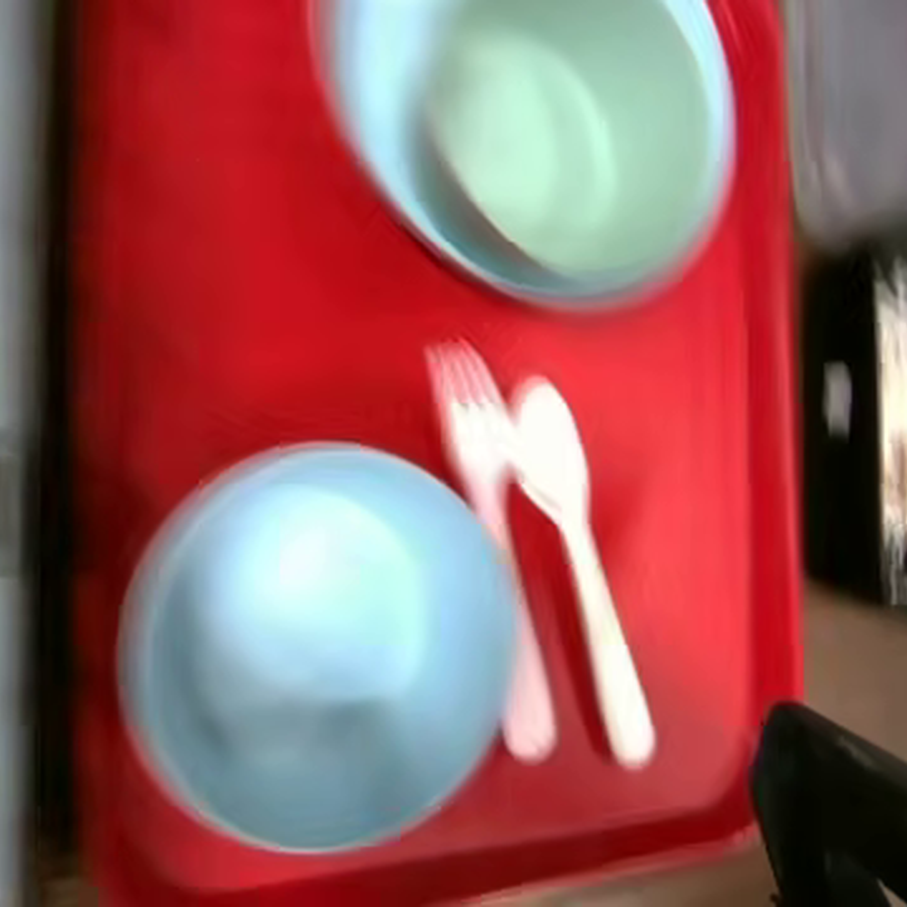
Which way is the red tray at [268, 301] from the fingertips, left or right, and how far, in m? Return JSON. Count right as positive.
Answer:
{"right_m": -0.033}
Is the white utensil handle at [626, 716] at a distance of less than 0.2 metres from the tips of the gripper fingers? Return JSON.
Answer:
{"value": false}
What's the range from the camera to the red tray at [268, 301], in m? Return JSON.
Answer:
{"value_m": 0.289}
